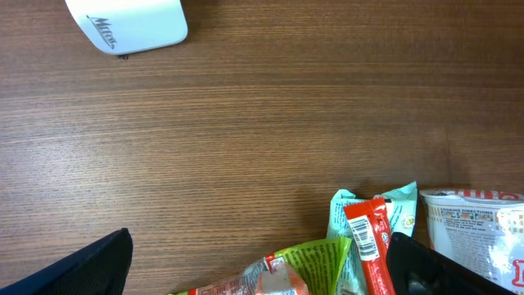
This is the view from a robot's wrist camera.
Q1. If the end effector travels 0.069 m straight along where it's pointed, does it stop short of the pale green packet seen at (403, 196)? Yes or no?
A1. yes

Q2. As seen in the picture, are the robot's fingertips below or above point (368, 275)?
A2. above

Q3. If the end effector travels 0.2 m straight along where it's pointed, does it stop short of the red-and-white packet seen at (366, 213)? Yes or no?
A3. no

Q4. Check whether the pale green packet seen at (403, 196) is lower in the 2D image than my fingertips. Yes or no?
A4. no

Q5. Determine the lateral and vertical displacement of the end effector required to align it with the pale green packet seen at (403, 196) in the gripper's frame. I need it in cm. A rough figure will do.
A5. right: 12 cm, down: 6 cm

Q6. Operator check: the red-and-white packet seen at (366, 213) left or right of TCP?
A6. right

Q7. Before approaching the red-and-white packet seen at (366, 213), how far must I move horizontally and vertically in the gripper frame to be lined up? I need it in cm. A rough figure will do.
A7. right: 8 cm, down: 6 cm

